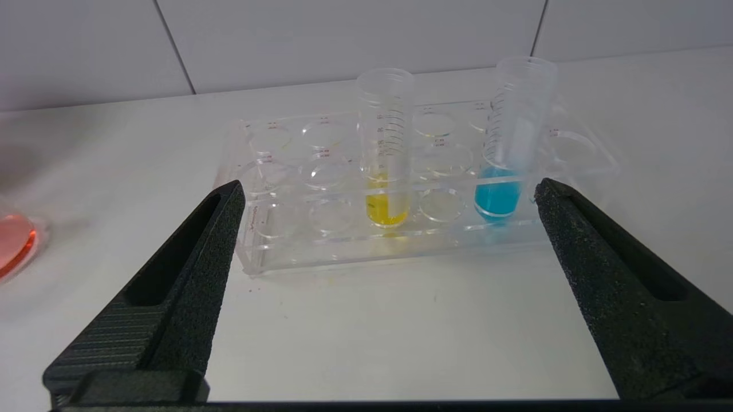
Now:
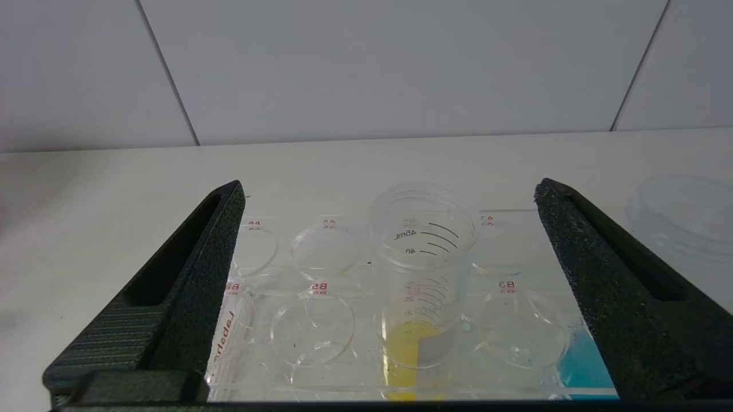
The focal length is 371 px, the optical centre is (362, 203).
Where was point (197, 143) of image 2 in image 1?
[193, 92]
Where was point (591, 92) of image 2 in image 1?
[511, 31]
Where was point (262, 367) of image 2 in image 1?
[284, 230]
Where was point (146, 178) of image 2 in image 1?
[156, 121]
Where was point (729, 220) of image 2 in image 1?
[601, 118]
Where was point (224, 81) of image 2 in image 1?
[215, 35]
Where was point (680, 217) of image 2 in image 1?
[570, 118]
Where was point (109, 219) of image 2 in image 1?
[135, 153]
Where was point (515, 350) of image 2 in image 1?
[455, 203]
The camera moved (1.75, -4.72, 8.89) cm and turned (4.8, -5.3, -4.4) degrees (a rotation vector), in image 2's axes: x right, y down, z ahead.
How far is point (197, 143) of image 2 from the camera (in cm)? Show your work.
Same point in image 1: (193, 92)
Lens distortion: small
Corrected for the turn = (193, 92) rotated by (-4.8, 5.3, 4.4) degrees = (243, 118)
Shift in x = 243 - 197 = 46 px
Pixels from centre = 243 - 362 = -119 px
Depth = (focal length * move right - pixels from centre * move ahead) / shift = (371 * 1.75 - (-119) * 8.89) / 46 = (649.25 - (-1057.91)) / 46 = 1707.16 / 46 = 37.1 cm
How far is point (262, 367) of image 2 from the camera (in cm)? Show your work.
Same point in image 1: (284, 230)
Lens distortion: small
Corrected for the turn = (284, 230) rotated by (-4.8, 5.3, 4.4) degrees = (316, 256)
Shift in y = 256 - 367 = -111 px
Pixels from centre = 256 - 203 = 53 px
Depth = (focal length * move down - pixels from centre * move ahead) / shift = (371 * (-4.72) - 53 * 8.89) / (-111) = (-1751.12 - 471.17) / (-111) = -2222.29 / (-111) = 20.0 cm
